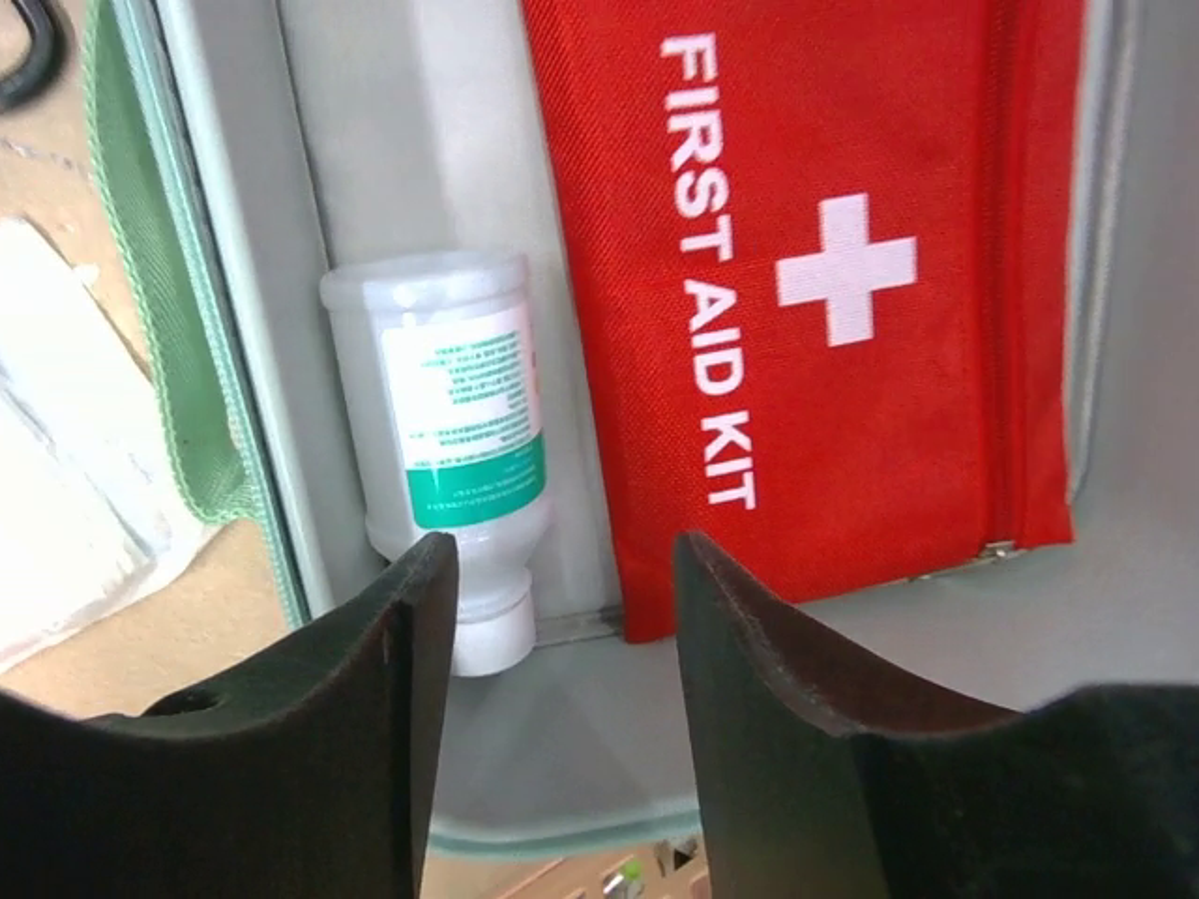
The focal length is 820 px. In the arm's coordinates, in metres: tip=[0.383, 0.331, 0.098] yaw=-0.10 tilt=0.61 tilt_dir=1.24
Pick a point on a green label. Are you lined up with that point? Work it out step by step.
Green label: pixel (461, 495)
Where the gripper would land if lowered vertically: (540, 480)
Gap right in the image: about -0.018 m
Gap up in the image: about 0.000 m
Image right, in the arm's axes = (cos(yaw), sin(yaw)) = (cos(-0.10), sin(-0.10)) = (0.995, -0.100)
Image up, in the arm's axes = (-sin(yaw), cos(yaw)) = (0.100, 0.995)
Move = gap right * image right + gap up * image up = -0.018 * (0.995, -0.100) + 0.000 * (0.100, 0.995) = (-0.018, 0.002) m
Target = tip + move = (0.383, 0.331) + (-0.018, 0.002) = (0.365, 0.333) m
Length of the move = sqrt((-0.018)^2 + 0.002^2) = 0.018 m
Lined up (within 0.02 m)? 0.018 < 0.02, so yes
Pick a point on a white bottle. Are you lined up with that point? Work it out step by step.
White bottle: pixel (428, 309)
Where the gripper would land if lowered vertically: (540, 480)
Gap right in the image: about -0.023 m
Gap up in the image: about 0.040 m
Image right, in the arm's axes = (cos(yaw), sin(yaw)) = (cos(-0.10), sin(-0.10)) = (0.995, -0.100)
Image up, in the arm's axes = (-sin(yaw), cos(yaw)) = (0.100, 0.995)
Move = gap right * image right + gap up * image up = -0.023 * (0.995, -0.100) + 0.040 * (0.100, 0.995) = (-0.019, 0.042) m
Target = tip + move = (0.383, 0.331) + (-0.019, 0.042) = (0.364, 0.373) m
Length of the move = sqrt((-0.019)^2 + 0.042^2) = 0.046 m
Lined up (within 0.02 m)? 0.046 >= 0.02, so no
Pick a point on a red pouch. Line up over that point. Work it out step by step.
Red pouch: pixel (808, 148)
Where the gripper would land if lowered vertically: (540, 480)
Gap right in the image: about 0.066 m
Gap up in the image: about 0.072 m
Image right, in the arm's axes = (cos(yaw), sin(yaw)) = (cos(-0.10), sin(-0.10)) = (0.995, -0.100)
Image up, in the arm's axes = (-sin(yaw), cos(yaw)) = (0.100, 0.995)
Move = gap right * image right + gap up * image up = 0.066 * (0.995, -0.100) + 0.072 * (0.100, 0.995) = (0.073, 0.065) m
Target = tip + move = (0.383, 0.331) + (0.073, 0.065) = (0.456, 0.396) m
Length of the move = sqrt(0.073^2 + 0.065^2) = 0.098 m
Lined up before the move (within 0.02 m)? 0.098 >= 0.02, so no
